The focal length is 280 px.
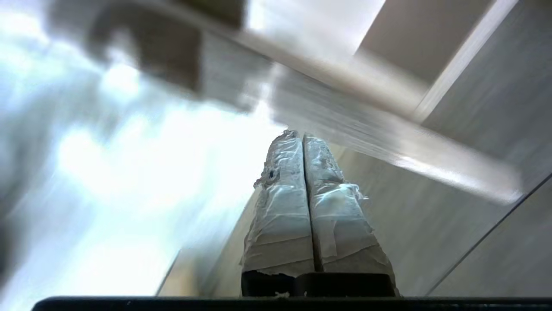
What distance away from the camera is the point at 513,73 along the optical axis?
0.255 metres

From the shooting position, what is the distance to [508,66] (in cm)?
26.0
